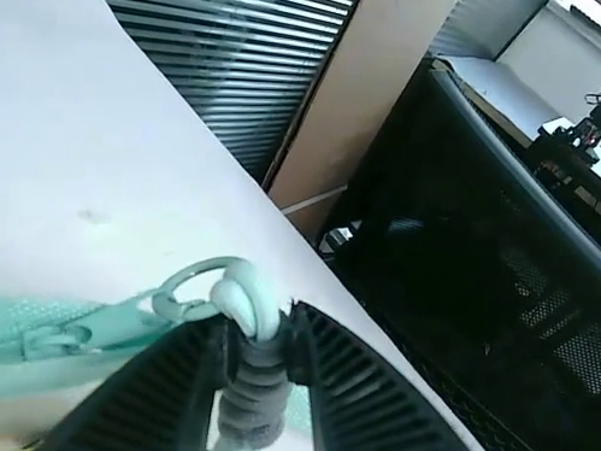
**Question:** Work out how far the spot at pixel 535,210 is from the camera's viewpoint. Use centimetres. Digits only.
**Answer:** 49.1

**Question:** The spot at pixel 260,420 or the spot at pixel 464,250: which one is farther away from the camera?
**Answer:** spot at pixel 464,250

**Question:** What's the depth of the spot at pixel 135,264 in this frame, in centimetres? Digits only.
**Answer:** 43.8

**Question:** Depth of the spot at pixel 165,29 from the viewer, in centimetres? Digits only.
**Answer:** 91.2

